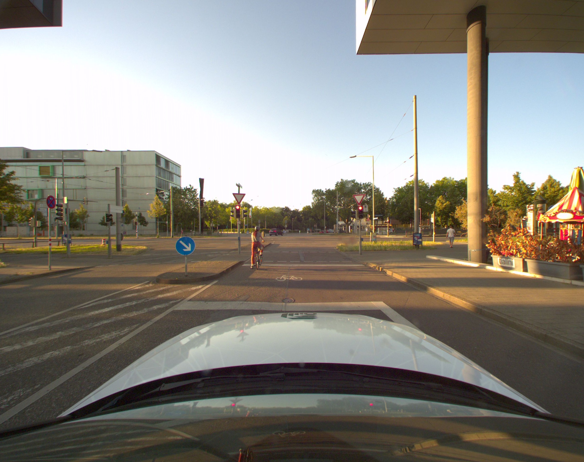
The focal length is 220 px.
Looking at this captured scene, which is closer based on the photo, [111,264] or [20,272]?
[20,272]

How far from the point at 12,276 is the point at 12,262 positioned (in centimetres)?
651

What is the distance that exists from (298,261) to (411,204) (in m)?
56.6

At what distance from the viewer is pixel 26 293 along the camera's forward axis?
239 inches

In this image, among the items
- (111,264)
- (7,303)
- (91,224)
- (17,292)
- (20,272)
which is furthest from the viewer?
(91,224)

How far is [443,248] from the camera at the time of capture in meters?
17.2

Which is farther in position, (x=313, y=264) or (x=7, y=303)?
(x=313, y=264)

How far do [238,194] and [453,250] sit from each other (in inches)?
589

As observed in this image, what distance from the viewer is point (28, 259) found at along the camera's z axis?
13196 millimetres

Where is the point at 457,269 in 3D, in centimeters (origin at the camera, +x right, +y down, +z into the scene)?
(568, 140, 772)

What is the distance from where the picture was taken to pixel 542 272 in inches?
242

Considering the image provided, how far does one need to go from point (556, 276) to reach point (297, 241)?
23.1m

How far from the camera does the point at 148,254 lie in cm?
1633

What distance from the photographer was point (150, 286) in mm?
6312

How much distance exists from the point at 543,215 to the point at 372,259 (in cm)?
637

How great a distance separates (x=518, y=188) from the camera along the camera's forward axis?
71.3ft

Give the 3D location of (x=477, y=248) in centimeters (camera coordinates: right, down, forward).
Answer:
(766, 80, 924)

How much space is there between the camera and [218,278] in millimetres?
7130

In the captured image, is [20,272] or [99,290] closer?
[99,290]

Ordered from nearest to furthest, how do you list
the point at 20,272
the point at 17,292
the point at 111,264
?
the point at 17,292 → the point at 20,272 → the point at 111,264

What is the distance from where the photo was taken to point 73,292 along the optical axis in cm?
597

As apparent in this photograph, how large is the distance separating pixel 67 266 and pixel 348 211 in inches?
2337

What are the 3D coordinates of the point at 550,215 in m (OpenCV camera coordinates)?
(8.64, -0.48, 7.43)
